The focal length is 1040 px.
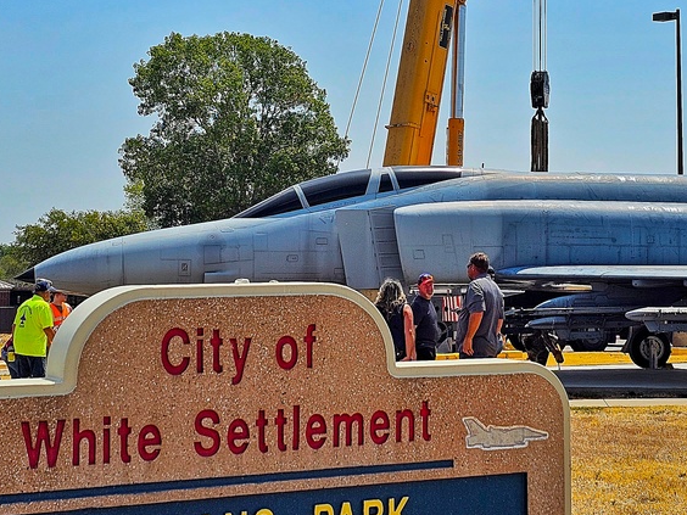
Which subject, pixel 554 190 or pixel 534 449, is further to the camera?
pixel 554 190

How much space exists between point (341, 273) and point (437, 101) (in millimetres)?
5060

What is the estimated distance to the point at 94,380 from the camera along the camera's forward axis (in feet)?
14.2

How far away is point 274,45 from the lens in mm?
60377

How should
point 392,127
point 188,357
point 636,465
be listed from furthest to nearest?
point 392,127, point 636,465, point 188,357

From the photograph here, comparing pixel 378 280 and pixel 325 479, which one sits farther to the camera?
pixel 378 280

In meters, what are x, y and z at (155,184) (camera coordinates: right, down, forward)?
(-10.43, -4.10, 58.89)

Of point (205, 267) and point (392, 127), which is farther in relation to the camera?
point (392, 127)

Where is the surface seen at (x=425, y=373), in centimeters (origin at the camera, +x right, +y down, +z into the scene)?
(38, 53, 483)

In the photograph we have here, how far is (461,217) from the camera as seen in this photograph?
1624cm

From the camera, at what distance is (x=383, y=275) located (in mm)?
16343

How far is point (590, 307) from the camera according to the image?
15625 millimetres

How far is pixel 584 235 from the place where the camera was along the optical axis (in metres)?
16.5

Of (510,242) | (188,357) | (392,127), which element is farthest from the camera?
(392,127)

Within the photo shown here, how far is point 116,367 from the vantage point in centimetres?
437

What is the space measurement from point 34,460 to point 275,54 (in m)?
57.4

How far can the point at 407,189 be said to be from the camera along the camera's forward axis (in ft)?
55.6

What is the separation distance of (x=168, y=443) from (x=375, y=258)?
39.4ft

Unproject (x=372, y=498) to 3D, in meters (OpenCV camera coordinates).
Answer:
(0.13, 1.07, 4.70)

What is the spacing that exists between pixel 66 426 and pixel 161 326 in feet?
1.75

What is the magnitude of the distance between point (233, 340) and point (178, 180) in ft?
178

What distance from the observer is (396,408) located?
15.6ft

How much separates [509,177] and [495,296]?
8243 mm
